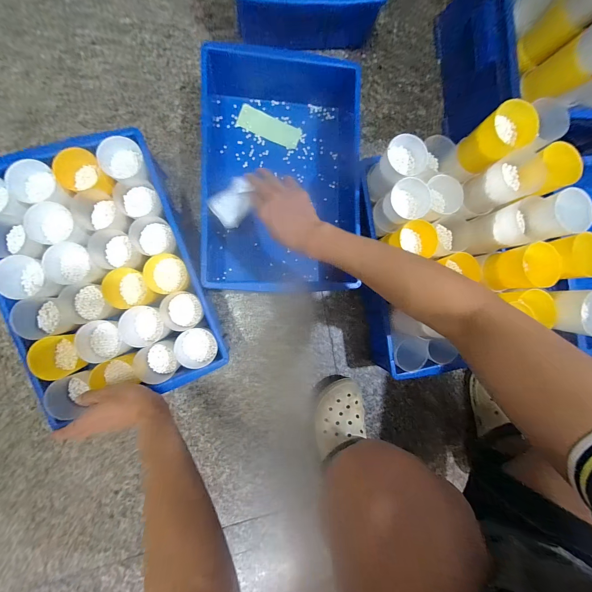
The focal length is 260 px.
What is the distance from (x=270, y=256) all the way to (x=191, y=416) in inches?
13.91

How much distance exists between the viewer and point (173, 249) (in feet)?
1.395

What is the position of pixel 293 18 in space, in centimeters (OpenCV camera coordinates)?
(-0.5, -51.7, 48.3)

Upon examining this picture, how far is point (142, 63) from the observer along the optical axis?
506mm

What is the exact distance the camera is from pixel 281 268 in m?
0.533

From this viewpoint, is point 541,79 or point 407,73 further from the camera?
point 407,73

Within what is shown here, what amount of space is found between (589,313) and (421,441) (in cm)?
39.7

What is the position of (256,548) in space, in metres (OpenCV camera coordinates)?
(-0.081, 0.509, 0.523)

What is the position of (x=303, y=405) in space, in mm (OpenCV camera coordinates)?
(16, 224, 533)

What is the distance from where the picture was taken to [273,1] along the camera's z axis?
17.85 inches

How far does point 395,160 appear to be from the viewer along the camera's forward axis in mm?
413

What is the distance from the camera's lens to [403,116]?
1.914ft

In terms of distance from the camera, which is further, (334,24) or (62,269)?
(334,24)

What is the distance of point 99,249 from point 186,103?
1.107ft

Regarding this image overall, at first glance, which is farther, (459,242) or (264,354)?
(264,354)

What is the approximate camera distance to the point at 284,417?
0.529m

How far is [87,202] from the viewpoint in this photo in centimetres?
40.8

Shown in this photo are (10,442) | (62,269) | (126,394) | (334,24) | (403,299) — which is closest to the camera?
(403,299)

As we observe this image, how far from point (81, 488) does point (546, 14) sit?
1094 mm

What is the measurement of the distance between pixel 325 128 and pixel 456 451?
2.537ft

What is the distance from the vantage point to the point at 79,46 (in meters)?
0.498

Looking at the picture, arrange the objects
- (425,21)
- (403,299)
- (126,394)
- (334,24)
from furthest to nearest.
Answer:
1. (425,21)
2. (334,24)
3. (126,394)
4. (403,299)

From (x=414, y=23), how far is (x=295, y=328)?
28.47 inches
